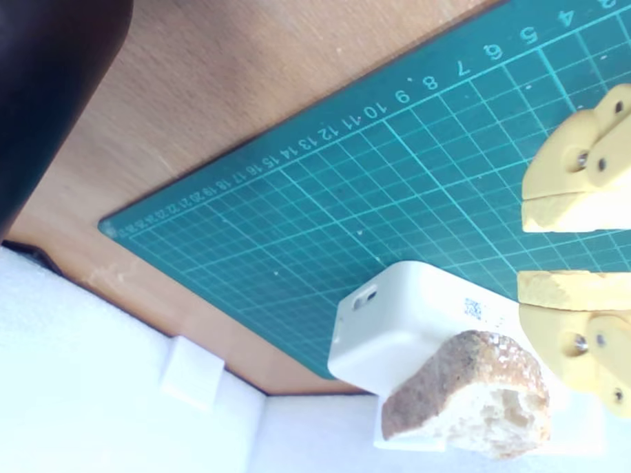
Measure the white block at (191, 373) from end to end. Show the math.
Actual size: about 6.6 cm
Edge pixels: (183, 400), (200, 346)
Size in pixels = sqrt((200 - 183)^2 + (400 - 346)^2) = 57 px
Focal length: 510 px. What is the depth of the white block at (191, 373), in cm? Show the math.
Depth = focal length * actual size / size in pixels = 510 * 6.6 / 57 = 59.1 cm
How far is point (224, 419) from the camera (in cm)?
65.2
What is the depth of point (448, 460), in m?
0.486
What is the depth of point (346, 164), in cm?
29.6
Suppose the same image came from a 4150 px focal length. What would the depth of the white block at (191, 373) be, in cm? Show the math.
Depth = focal length * actual size / size in pixels = 4150 * 6.6 / 57 = 480.5 cm
